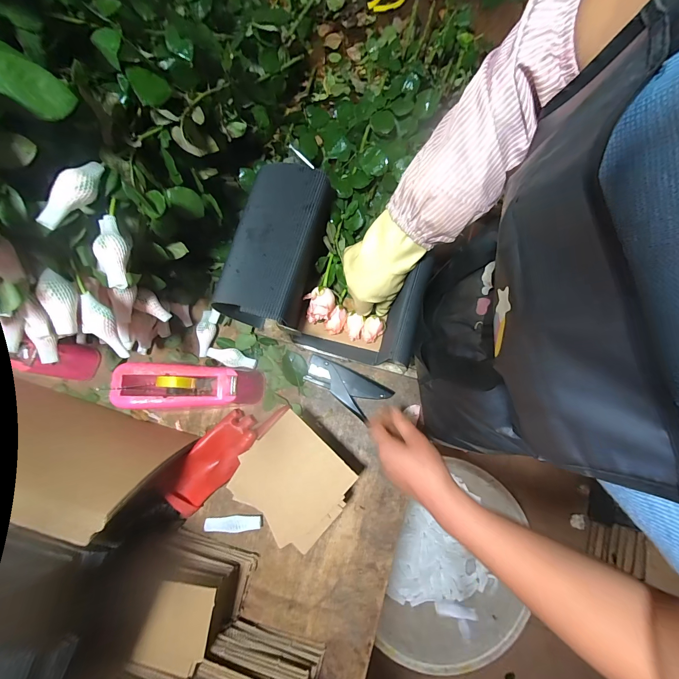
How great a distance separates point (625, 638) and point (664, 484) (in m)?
0.207

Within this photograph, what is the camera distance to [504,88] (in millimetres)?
299

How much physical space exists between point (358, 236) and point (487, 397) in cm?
34.8

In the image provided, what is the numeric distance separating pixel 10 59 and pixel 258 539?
62.2cm

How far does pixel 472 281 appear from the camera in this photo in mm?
351

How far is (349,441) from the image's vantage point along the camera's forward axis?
0.555 metres

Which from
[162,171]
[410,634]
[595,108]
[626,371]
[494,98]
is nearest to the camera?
[626,371]

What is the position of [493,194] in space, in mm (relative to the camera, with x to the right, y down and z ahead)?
(170, -161, 352)

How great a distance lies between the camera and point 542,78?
0.905ft

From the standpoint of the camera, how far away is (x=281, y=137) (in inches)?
24.29

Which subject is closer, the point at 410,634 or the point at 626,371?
the point at 626,371

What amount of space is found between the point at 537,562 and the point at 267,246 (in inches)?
17.68

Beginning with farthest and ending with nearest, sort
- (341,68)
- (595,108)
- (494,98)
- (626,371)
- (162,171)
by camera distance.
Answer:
(341,68)
(162,171)
(494,98)
(595,108)
(626,371)

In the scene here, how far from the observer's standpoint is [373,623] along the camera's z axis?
0.507 meters

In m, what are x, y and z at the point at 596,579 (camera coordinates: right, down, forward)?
(0.232, 0.216, 0.287)

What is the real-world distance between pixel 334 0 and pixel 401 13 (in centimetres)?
15.2

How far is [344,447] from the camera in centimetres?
55.4

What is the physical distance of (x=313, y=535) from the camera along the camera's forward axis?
1.457ft

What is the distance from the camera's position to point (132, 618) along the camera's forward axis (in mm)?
398

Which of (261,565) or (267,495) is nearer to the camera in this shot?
(267,495)

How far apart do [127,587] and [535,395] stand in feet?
1.669

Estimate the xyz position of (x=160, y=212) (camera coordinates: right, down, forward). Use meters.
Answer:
(-0.205, -0.146, 0.366)
